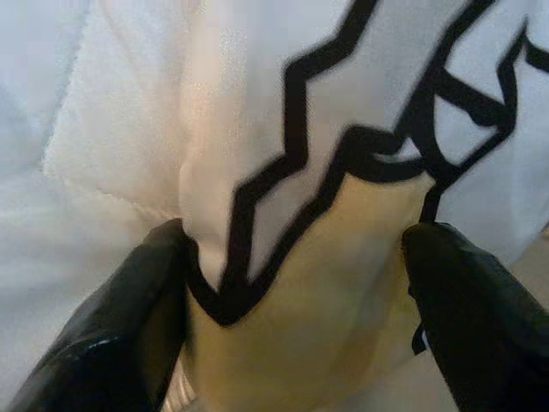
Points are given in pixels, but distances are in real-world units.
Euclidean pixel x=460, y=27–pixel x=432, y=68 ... 11 millimetres.
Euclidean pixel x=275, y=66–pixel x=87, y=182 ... 53 millimetres.
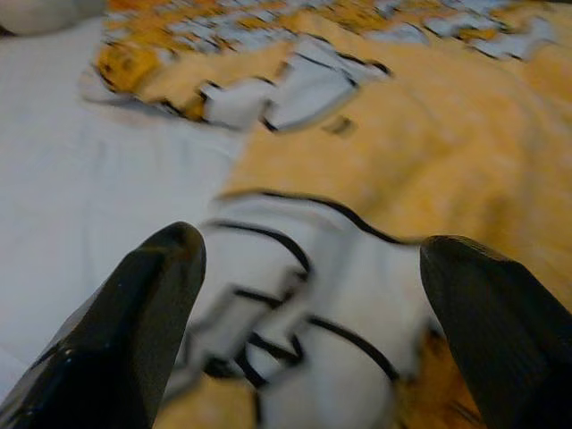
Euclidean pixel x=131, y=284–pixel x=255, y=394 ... 165 millimetres.
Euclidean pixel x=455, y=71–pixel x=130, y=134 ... 341 millimetres.
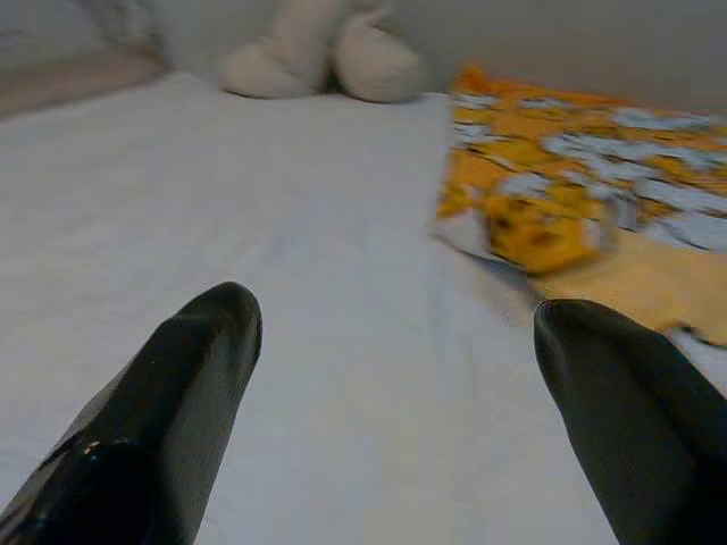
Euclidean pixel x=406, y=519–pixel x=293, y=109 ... 844 millimetres.
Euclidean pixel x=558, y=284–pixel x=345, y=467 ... 206 millimetres.
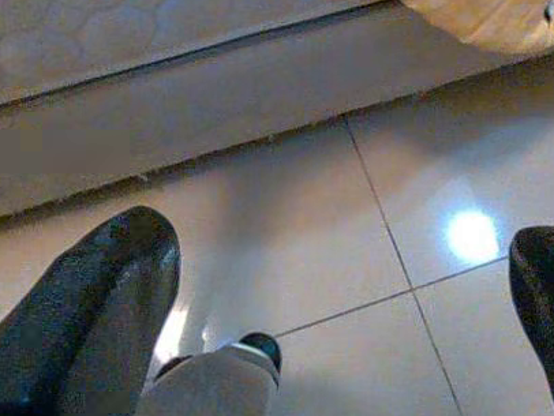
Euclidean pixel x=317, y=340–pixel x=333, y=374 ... 45 millimetres.
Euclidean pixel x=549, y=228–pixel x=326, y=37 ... 486 millimetres.
